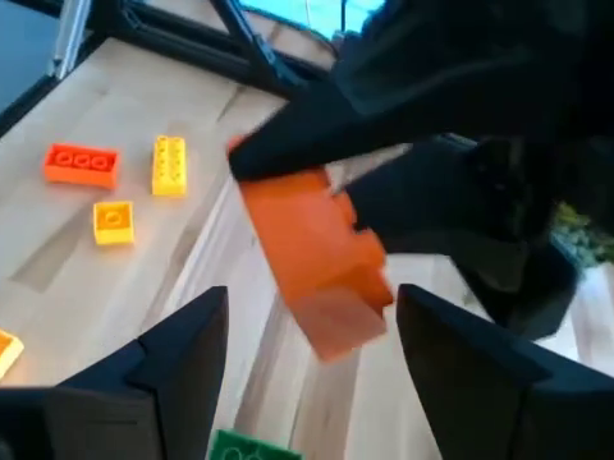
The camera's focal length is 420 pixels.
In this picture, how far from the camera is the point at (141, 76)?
50.0 cm.
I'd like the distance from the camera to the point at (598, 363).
43.2 cm.
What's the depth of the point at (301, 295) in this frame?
10.2 cm.
